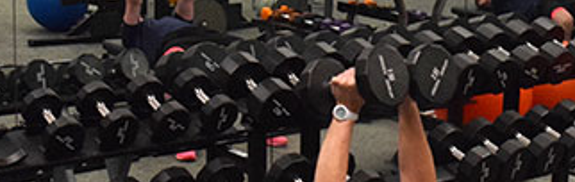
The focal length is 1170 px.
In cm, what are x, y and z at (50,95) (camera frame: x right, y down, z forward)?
(-70, 1, 357)

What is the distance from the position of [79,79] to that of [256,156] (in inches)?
30.4

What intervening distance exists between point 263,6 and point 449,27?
246cm

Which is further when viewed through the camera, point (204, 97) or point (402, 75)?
point (204, 97)

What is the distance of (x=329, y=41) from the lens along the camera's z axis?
13.9 feet

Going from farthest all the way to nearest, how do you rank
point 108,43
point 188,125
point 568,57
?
point 108,43
point 568,57
point 188,125

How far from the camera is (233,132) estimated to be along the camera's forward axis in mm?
3641

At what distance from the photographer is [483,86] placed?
3952 millimetres

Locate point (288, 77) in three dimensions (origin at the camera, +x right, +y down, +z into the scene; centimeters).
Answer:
(0, -4, 377)

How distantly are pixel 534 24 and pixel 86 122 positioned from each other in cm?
176

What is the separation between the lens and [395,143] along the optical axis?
516 cm

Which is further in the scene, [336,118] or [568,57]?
[568,57]

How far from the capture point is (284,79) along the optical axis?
378 centimetres

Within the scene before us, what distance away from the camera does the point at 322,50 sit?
3899 millimetres

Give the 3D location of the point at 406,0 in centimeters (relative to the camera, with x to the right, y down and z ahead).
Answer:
(56, -42, 548)

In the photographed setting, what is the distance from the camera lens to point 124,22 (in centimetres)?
490

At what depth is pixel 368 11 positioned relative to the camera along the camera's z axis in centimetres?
569

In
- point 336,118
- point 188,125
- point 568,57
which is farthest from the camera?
point 568,57

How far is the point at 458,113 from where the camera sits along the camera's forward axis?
14.7 feet

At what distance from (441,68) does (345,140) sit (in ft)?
1.53

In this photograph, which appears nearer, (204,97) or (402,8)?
(204,97)

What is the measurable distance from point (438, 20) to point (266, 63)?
1.59m

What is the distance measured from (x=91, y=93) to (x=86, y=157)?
0.23 m
